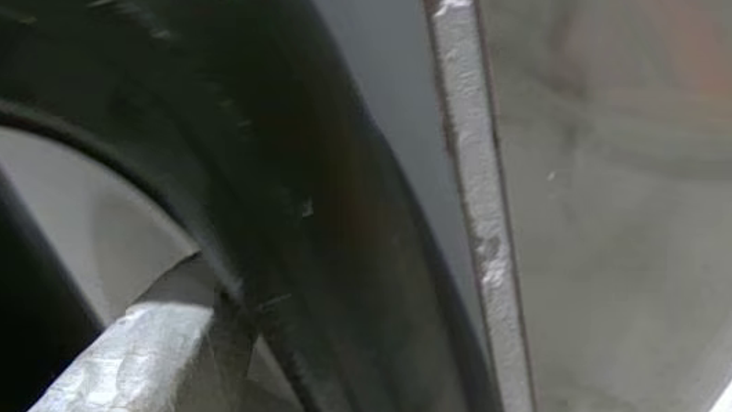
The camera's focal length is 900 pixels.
How do the surface at [445, 148] and the surface at [542, 267] compare, which is closer to the camera?
The nearer one is the surface at [445, 148].
Compute the norm of the vector from the surface at [590, 180] to the surface at [542, 267].
Roughly 0.016 m.
What's the distance to the surface at [170, 349] from the camera position?
0.104 m from the camera.
Tell me the distance from the camera to the surface at [702, 364].
Approximately 0.213 m.
Camera distance of the surface at [605, 256]?
Maybe 0.154 m.
